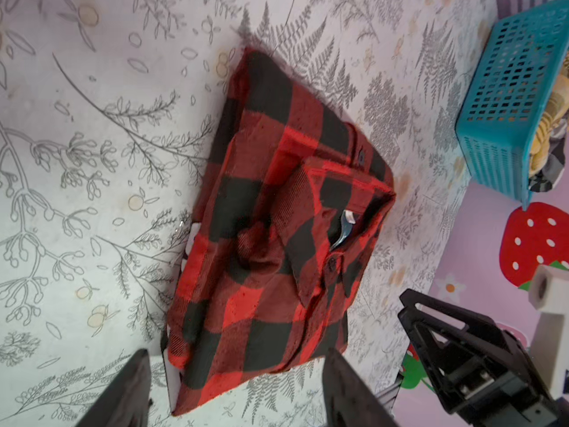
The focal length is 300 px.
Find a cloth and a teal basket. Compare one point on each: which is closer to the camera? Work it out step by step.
Cloth: at (267, 288), depth ≈ 20.6 cm
Teal basket: at (530, 42), depth ≈ 44.3 cm
Compare the depths: 20.6 < 44.3
Answer: cloth
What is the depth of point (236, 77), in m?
0.187
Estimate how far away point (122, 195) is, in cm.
16.6
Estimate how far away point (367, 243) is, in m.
0.300
